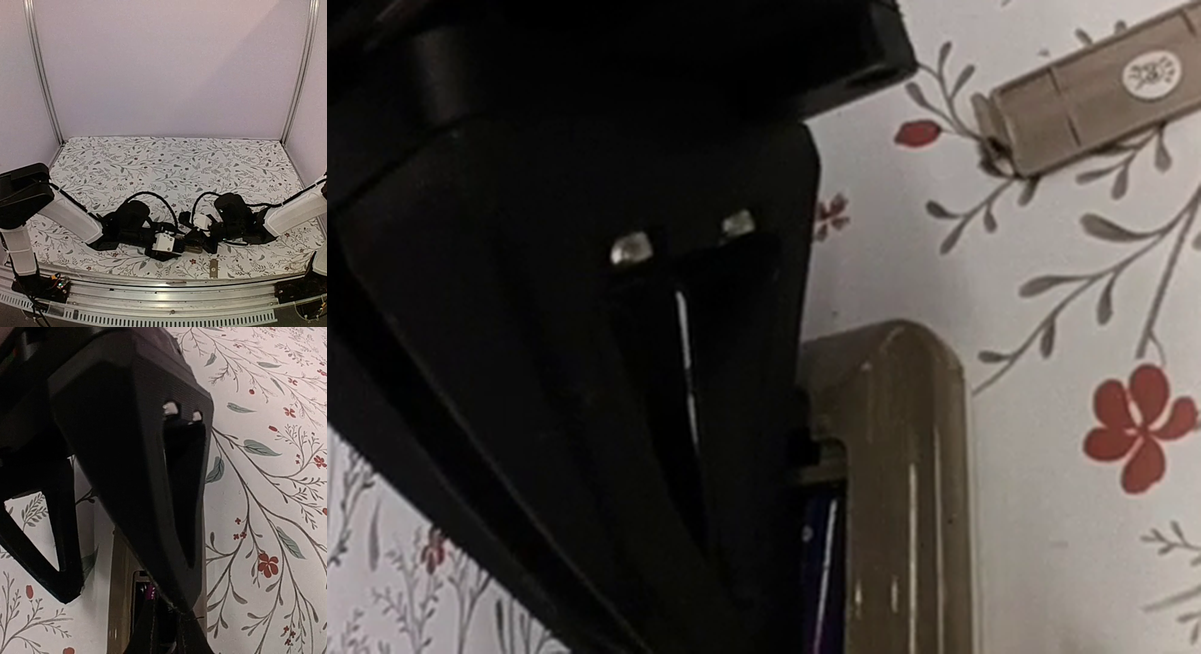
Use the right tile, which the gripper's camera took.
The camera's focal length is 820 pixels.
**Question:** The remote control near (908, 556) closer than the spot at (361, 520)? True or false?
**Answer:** True.

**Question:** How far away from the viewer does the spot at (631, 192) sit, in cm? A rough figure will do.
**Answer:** I'd estimate 8 centimetres.

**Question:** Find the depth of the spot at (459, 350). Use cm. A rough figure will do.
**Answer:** The depth is 8 centimetres.

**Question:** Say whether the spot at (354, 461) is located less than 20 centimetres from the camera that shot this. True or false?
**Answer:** False.

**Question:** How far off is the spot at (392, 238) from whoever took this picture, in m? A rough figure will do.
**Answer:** Its depth is about 0.07 metres.

